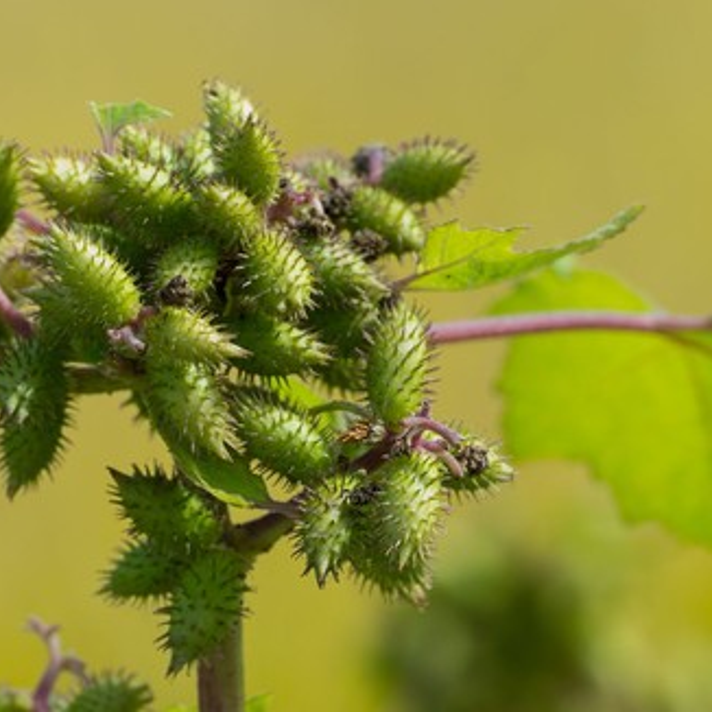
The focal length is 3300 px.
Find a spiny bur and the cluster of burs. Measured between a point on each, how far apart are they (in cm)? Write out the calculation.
Spiny bur: pixel (29, 411), depth ≈ 46.7 cm
Cluster of burs: pixel (210, 346), depth ≈ 45.5 cm
Difference in the image plane ≈ 2.6 cm
Depth difference = 46.7 − 45.5 = 1.2 cm
Straight-line distance = √(difference in the image plane² + depth difference²) = √(2.6² + 1.2²) = 2.9 cm
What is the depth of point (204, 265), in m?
0.464
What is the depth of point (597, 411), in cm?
62.8
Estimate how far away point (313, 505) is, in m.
0.451
